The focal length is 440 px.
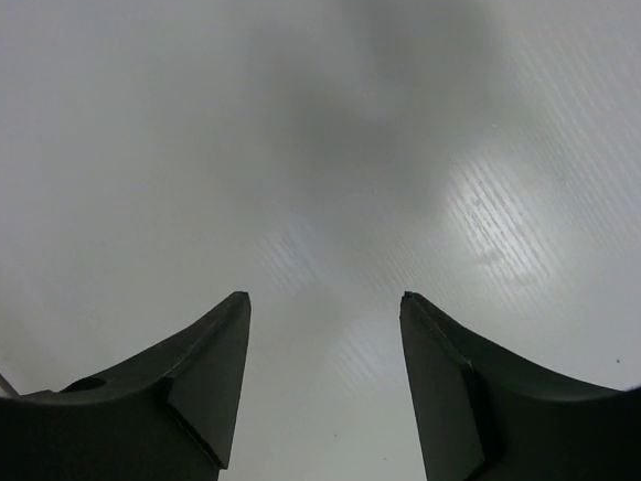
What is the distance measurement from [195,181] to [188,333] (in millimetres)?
193

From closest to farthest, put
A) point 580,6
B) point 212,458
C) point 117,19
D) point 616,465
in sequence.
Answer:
point 616,465 → point 212,458 → point 580,6 → point 117,19

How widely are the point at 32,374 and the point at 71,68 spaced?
25.9 centimetres

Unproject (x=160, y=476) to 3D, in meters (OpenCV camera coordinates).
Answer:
(-0.027, 0.039, 0.073)

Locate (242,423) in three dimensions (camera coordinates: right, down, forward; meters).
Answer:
(-0.061, 0.143, 0.340)

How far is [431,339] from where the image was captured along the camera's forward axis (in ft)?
0.35

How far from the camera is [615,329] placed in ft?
0.83

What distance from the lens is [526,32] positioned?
0.705 feet

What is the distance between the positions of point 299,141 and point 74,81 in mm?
151

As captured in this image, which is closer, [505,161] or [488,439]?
[488,439]

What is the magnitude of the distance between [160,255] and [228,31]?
15.4 centimetres

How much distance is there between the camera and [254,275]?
0.965ft

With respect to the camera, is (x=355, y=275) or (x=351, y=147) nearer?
(x=351, y=147)

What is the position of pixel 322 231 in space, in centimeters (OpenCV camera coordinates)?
(0.2, -0.6, 27.3)

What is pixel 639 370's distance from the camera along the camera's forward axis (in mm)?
259

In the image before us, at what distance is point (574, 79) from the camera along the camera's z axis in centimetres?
21.7

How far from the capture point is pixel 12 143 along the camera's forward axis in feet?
0.99

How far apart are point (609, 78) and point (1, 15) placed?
1.164ft

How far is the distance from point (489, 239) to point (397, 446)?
0.556 feet

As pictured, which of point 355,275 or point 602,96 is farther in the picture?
point 355,275

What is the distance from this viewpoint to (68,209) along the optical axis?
1.014ft

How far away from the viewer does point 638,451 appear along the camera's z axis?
4.1cm

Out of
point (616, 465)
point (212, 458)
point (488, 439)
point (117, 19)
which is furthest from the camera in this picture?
point (117, 19)
